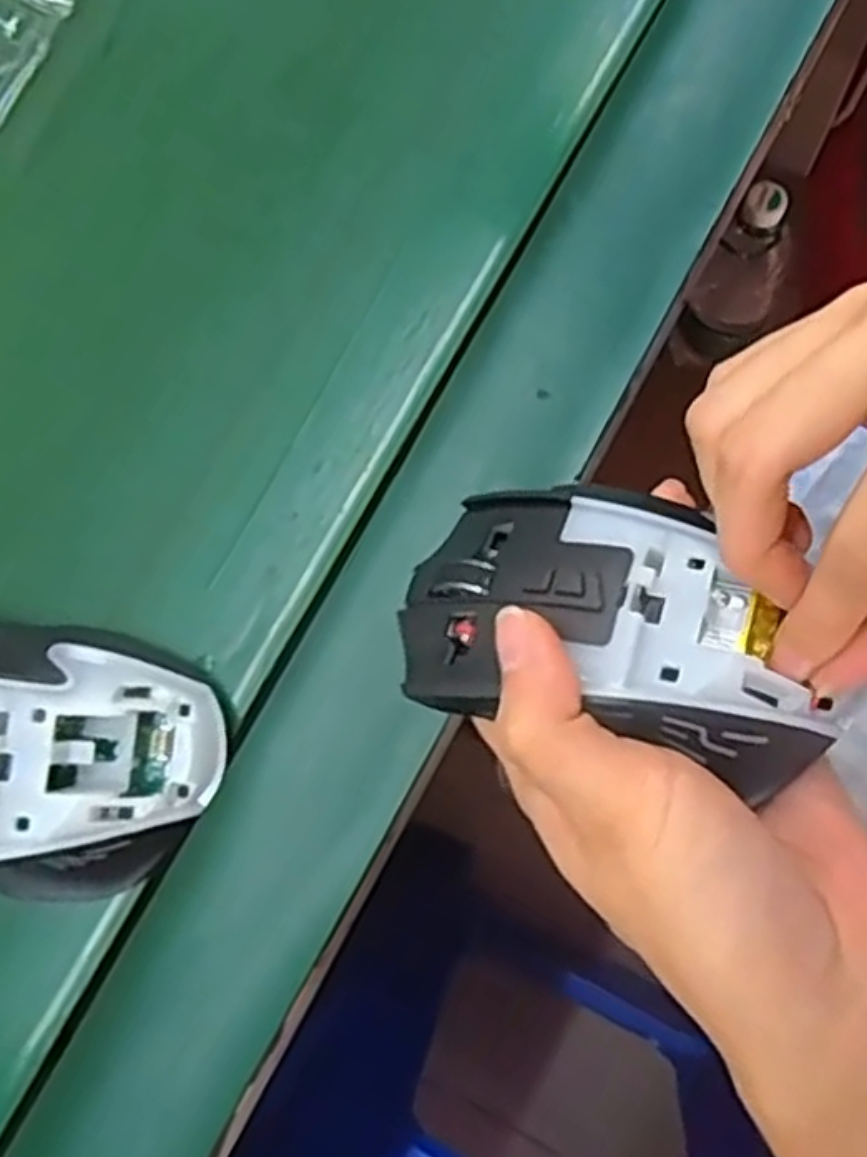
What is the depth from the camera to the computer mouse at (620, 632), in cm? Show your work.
Edges: (406, 594), (839, 727)
True size across the view ≈ 11.2 cm
Apparent size = √((839 - 406)² + (727 - 594)²) = 453 px
Focal length ≈ 1000 px
Distance from the camera = focal length × true size / apparent size = 1000 × 11.2 / 453 = 24.7 cm
